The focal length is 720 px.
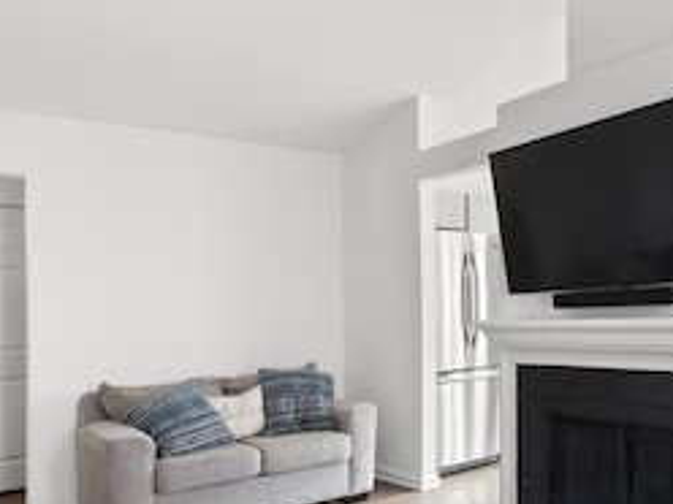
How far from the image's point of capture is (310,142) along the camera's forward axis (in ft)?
17.6

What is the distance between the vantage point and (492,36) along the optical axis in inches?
164

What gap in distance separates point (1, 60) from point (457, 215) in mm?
2823

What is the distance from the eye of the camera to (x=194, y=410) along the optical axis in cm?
414

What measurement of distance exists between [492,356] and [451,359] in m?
0.38

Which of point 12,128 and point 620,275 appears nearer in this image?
point 620,275

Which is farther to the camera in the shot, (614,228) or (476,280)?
(476,280)

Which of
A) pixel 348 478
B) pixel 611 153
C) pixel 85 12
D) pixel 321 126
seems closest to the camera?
pixel 611 153

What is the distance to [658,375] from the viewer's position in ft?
9.17

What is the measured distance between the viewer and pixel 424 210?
15.6ft

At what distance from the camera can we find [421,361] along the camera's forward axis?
4.67m

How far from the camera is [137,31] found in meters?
3.83

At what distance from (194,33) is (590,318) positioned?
244cm

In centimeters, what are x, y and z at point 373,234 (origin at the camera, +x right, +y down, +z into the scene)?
(30, -11, 521)

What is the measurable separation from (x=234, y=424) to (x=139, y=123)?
1.98 meters

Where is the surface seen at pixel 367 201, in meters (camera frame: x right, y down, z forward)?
(0.27, -0.35, 5.29)

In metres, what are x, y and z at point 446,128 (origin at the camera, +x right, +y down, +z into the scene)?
(0.79, -0.83, 4.97)

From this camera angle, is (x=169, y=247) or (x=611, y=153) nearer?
(x=611, y=153)

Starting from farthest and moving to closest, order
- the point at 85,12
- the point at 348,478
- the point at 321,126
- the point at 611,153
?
the point at 321,126 → the point at 348,478 → the point at 85,12 → the point at 611,153

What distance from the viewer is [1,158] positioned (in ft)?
14.7

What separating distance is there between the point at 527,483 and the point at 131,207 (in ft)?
9.80

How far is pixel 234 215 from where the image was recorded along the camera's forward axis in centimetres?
518

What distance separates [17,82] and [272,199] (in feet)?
5.73
